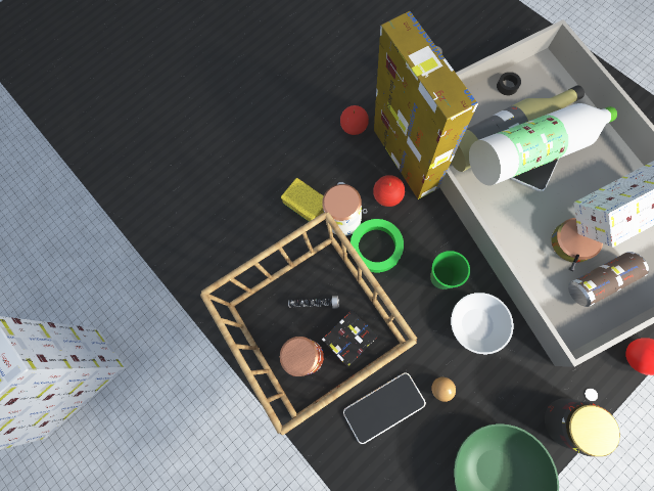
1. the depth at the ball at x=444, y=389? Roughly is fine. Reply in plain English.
Somewhere near 75 cm.
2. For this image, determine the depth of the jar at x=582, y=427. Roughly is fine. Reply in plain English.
Its depth is about 67 cm.
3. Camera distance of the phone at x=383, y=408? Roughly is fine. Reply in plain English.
It's about 78 cm away.
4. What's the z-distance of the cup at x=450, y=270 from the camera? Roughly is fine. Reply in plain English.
Roughly 85 cm.
